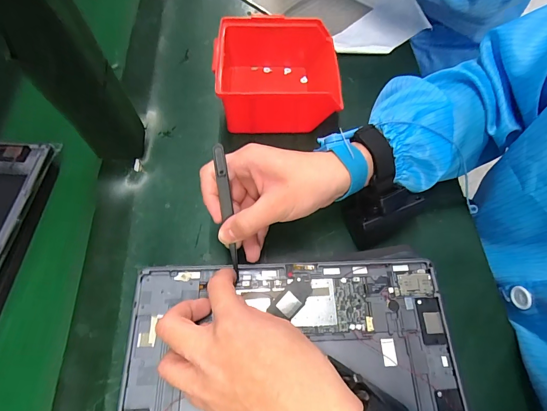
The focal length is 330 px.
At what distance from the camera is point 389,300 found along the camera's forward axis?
280mm

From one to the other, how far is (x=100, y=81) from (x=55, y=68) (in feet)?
0.120

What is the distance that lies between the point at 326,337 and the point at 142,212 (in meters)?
0.219

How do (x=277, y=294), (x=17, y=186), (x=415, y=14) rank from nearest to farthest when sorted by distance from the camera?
(x=277, y=294), (x=17, y=186), (x=415, y=14)

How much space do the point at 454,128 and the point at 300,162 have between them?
6.35 inches

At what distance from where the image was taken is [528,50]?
0.284m

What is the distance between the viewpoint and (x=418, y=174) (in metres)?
0.309

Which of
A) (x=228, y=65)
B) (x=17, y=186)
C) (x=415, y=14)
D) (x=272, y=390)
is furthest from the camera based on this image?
(x=415, y=14)

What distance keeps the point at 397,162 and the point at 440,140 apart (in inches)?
1.75

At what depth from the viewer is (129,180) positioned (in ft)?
1.171

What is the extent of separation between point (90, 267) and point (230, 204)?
0.494ft

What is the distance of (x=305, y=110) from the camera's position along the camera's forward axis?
0.357 m

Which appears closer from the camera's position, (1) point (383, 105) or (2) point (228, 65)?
(1) point (383, 105)

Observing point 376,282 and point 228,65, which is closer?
point 376,282

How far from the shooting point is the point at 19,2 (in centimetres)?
21.9

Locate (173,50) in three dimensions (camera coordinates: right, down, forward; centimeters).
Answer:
(-13.5, -21.0, 46.1)

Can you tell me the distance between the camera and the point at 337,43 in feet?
1.490

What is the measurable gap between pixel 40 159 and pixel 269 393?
329mm

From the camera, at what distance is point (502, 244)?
0.341 metres

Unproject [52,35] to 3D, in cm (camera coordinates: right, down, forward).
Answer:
(-15.6, -12.0, 24.4)

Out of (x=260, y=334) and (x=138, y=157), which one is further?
(x=138, y=157)

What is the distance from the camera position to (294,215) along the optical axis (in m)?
0.271

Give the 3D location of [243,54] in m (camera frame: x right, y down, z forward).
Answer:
(-0.037, -0.188, 0.423)
